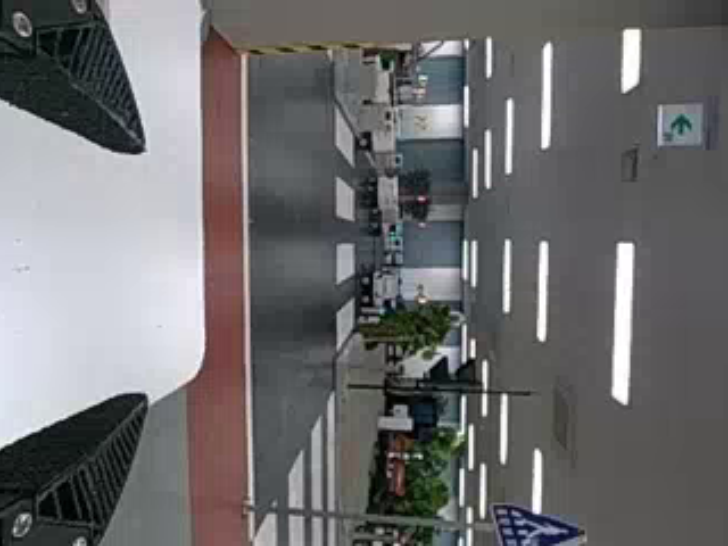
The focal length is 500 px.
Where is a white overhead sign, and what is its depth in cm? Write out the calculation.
Pixel: (679, 117)
Endpoints: (681, 105), (681, 146)
Apparent size = 146 − 105 = 41 px
Physical size ≈ 22.6 cm
Depth = focal length × physical size ÷ apparent size = 500 × 22.6 ÷ 41 = 275.6 cm
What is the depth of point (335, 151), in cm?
672.8
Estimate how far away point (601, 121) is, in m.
4.364
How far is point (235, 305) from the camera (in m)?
3.191
